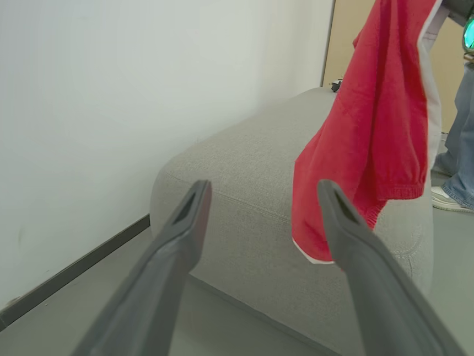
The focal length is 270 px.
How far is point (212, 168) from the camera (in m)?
0.570
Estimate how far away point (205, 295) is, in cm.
72.8
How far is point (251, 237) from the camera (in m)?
0.494
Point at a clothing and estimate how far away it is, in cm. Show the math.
Pixel: (369, 150)
Opposite edges: (337, 93), (439, 142)
Span in pixels = √((439 - 337)² + (142 - 93)²) = 113 px
Real span ≈ 12.1 cm
Distance = focal length · real span / span in pixels = 270 · 12.1 / 113 = 28.9 cm
